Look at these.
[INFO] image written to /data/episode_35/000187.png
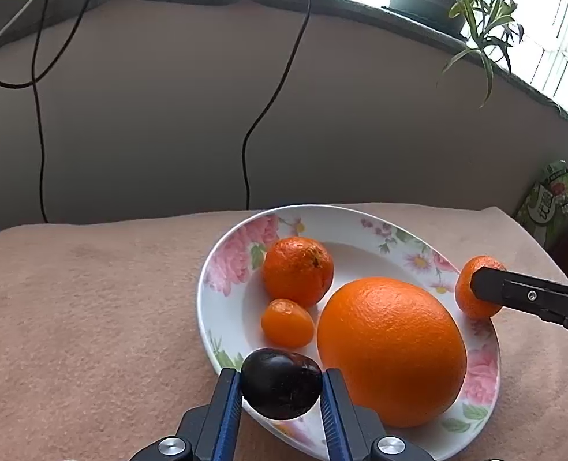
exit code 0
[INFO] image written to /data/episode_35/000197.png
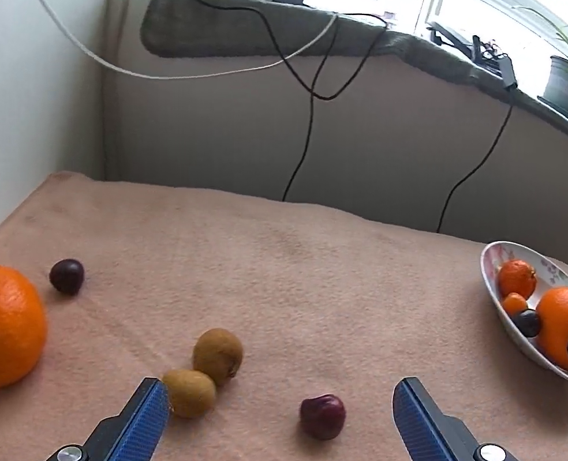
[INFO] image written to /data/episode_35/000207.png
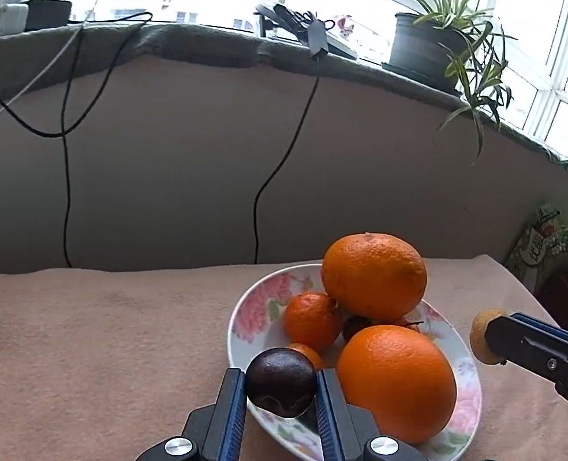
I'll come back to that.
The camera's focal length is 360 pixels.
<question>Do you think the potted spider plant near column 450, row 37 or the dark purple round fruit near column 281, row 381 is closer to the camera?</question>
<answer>the dark purple round fruit</answer>
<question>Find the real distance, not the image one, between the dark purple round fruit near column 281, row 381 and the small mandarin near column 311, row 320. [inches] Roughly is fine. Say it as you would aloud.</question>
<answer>five inches</answer>
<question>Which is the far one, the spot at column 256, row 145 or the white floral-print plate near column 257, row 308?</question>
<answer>the spot at column 256, row 145</answer>
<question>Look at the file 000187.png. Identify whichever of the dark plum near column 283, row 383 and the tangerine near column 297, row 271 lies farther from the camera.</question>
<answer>the tangerine</answer>
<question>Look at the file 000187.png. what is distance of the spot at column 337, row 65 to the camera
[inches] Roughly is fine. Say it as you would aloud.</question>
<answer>fifteen inches</answer>
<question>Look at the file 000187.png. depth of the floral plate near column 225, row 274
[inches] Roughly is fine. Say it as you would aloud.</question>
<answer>seven inches</answer>
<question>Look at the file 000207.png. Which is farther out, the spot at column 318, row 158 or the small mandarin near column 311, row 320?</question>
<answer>the spot at column 318, row 158</answer>
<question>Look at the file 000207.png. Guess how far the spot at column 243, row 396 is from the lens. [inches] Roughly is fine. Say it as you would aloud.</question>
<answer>four inches</answer>
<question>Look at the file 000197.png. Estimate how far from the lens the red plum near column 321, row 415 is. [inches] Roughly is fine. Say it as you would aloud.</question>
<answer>six inches</answer>
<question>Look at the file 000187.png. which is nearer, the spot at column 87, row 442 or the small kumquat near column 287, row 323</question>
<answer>the spot at column 87, row 442</answer>
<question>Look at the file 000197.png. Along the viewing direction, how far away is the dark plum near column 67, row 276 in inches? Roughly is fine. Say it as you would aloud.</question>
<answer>eight inches</answer>
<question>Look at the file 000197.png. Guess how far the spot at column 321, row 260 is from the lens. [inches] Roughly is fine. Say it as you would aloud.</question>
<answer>eleven inches</answer>
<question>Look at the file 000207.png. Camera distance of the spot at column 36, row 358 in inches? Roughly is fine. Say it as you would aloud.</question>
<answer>seven inches</answer>
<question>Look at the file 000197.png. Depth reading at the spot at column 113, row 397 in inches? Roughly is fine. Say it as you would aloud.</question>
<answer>six inches</answer>
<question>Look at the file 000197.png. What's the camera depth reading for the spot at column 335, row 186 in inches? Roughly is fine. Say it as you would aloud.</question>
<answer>nineteen inches</answer>
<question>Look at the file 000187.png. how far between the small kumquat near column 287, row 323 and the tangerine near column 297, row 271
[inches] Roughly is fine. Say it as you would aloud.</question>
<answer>one inch</answer>
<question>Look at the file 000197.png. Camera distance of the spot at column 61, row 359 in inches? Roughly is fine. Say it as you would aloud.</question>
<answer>six inches</answer>
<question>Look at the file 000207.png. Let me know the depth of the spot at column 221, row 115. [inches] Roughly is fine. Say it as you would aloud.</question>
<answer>fifteen inches</answer>
